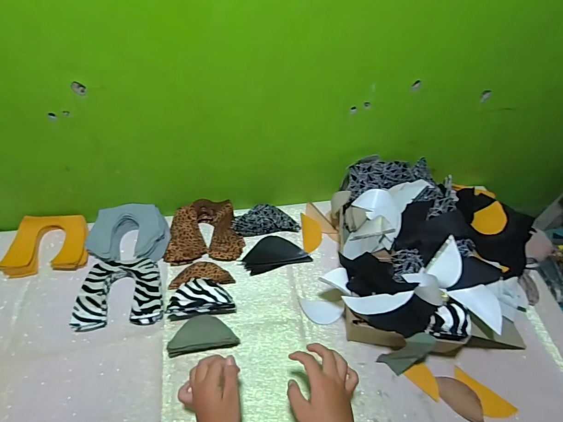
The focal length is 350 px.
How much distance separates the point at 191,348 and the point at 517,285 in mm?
626

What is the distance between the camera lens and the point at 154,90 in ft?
1.849

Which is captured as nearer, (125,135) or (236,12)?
(236,12)

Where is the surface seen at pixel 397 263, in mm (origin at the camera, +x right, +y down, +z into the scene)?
(210, 94, 627)

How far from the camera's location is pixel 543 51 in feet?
1.988

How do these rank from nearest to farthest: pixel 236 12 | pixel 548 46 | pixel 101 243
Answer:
pixel 236 12, pixel 548 46, pixel 101 243

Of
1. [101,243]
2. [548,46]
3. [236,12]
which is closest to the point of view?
[236,12]

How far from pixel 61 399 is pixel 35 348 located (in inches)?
4.48

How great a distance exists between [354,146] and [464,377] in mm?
476

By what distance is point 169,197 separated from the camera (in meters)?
0.777

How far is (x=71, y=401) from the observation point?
1.909ft

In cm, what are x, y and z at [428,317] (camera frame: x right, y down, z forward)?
(24.0, 17.5, 56.9)

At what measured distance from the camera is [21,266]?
2.313ft

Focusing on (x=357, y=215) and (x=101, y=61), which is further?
(x=357, y=215)

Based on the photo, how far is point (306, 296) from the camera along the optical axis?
0.703 m

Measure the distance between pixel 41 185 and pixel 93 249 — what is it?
0.160 meters

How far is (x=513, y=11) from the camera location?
1.760ft

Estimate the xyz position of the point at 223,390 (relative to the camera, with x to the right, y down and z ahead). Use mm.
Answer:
(-81, 251, 484)

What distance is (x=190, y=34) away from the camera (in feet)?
1.644

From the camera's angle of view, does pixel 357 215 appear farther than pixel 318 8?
Yes

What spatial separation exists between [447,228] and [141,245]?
23.57 inches

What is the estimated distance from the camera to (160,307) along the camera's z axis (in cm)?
65.4

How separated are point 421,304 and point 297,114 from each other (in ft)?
1.303
